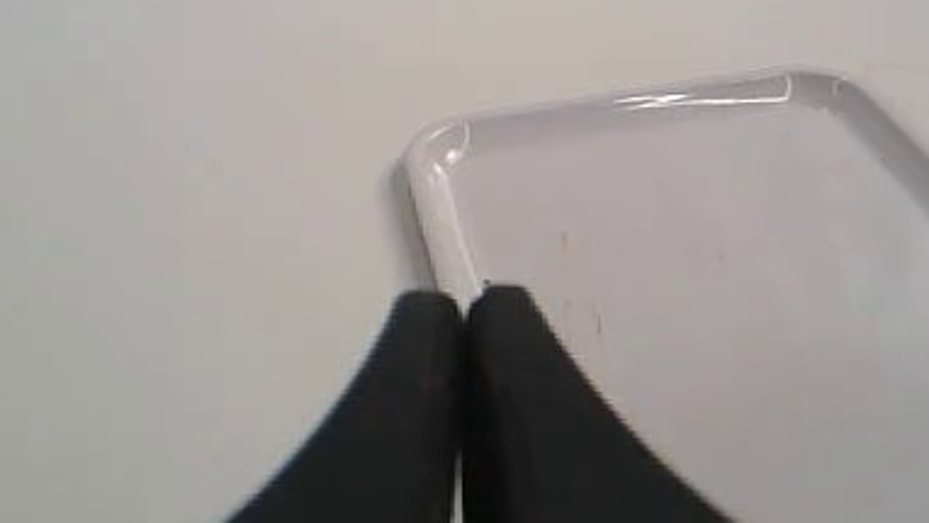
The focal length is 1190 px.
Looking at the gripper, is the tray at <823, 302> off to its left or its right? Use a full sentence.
The tray at <823, 302> lies to the gripper's right.
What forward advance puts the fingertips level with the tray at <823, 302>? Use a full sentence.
The gripper's remaining advance to be level with the tray at <823, 302> is 24.2 centimetres.
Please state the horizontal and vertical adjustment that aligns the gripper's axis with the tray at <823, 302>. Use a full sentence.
To center the tray at <823, 302> on the tool axis, the gripper moves 11.8 centimetres to the right and 12.5 centimetres down.
